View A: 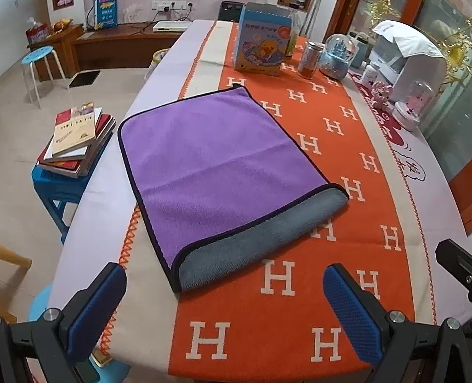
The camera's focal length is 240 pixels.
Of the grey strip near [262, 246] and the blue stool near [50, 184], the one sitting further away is the blue stool.
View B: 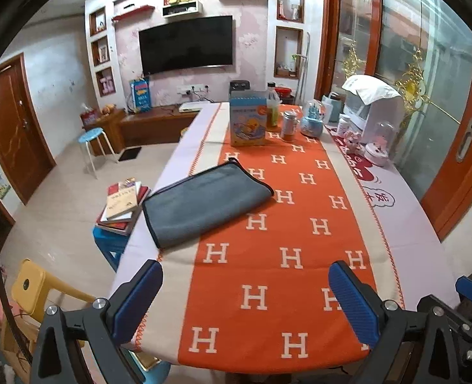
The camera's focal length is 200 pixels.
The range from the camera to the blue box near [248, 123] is 63 cm.
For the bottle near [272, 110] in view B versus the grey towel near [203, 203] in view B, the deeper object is the bottle.
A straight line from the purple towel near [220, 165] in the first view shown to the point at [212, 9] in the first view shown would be 218 cm long.
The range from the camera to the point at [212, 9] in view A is 172 cm.
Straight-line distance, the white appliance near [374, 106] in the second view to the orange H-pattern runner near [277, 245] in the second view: 68 cm.
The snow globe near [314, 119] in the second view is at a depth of 72 cm.
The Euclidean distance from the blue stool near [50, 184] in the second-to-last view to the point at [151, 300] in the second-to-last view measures 63 cm.
